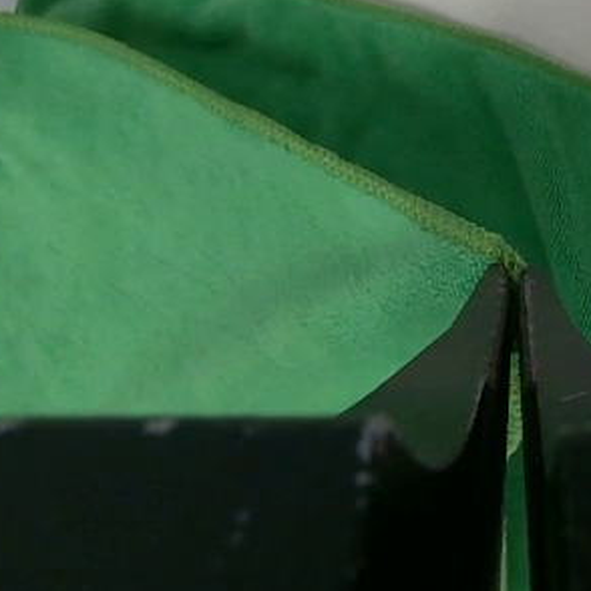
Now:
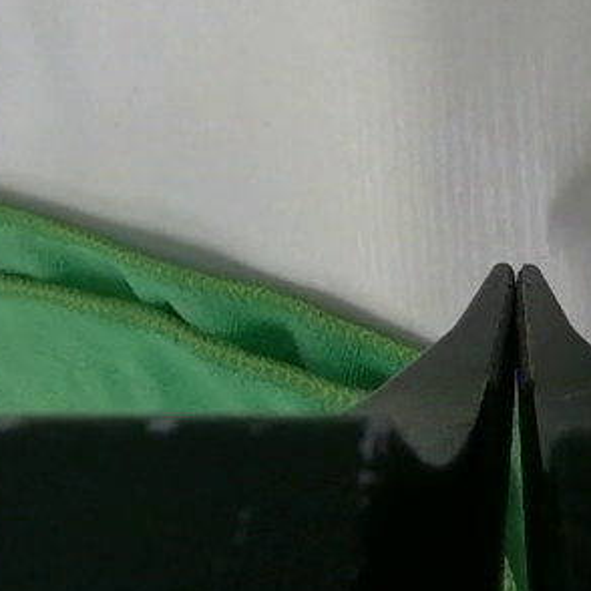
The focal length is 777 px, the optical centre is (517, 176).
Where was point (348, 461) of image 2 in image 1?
on the gripper
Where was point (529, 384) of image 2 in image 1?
on the gripper
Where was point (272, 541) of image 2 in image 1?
on the gripper
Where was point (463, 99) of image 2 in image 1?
out of view
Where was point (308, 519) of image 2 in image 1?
on the gripper
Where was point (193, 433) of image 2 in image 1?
on the gripper
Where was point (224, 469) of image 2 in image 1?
on the gripper
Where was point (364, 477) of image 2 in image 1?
on the gripper
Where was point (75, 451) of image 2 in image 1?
on the gripper
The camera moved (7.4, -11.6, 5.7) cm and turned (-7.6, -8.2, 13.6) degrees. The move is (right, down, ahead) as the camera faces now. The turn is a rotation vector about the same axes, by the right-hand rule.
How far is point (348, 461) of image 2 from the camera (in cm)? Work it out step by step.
Match in image 1: it moves with the camera, so can't triangulate
Depth by eye: about 3.2 cm
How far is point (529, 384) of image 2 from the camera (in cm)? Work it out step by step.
Match in image 1: it moves with the camera, so can't triangulate
Depth by eye: about 8.8 cm
